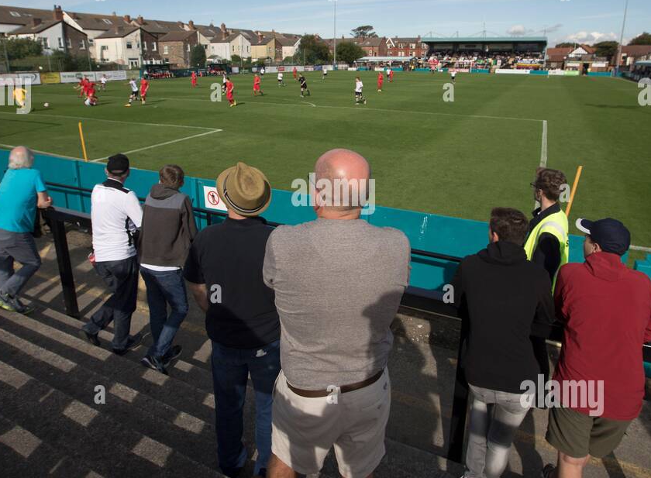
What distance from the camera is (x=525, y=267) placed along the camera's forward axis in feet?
9.67

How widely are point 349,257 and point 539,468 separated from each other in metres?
3.32

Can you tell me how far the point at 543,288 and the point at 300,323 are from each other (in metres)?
1.57

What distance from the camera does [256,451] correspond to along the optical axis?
11.5 ft

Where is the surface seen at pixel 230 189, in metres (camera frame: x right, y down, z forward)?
(-0.58, -0.30, 2.93)

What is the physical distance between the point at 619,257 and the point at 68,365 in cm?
443

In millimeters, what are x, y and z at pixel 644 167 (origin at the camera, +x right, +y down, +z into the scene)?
(10979, -2462, 16322)

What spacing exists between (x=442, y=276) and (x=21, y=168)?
5462 millimetres

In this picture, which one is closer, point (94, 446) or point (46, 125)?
point (94, 446)

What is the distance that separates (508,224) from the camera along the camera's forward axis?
3.36m

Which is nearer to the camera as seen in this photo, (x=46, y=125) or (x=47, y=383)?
(x=47, y=383)

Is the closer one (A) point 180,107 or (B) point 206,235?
(B) point 206,235

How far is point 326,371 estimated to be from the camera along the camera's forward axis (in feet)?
7.64

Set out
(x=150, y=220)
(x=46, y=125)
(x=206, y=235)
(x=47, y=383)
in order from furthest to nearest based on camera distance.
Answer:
(x=46, y=125), (x=150, y=220), (x=47, y=383), (x=206, y=235)

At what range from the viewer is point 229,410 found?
10.3 ft

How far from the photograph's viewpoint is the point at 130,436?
332 centimetres

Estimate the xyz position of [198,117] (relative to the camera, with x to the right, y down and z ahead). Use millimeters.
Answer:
(-6743, -6504, 25636)

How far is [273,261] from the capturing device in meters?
2.30

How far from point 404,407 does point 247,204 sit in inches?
123

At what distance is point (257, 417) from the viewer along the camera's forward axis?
3.16m

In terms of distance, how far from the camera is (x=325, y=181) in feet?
7.01

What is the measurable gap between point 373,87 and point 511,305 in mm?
46060

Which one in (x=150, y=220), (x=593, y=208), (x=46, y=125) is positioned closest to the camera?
(x=150, y=220)
